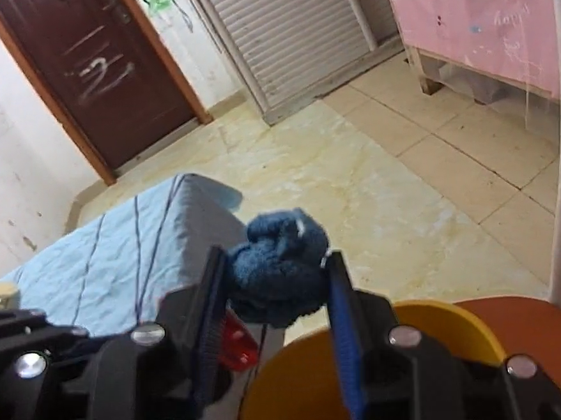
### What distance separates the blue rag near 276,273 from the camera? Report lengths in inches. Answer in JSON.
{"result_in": 4.2}

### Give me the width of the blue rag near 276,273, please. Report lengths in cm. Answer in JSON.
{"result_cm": 2.7}

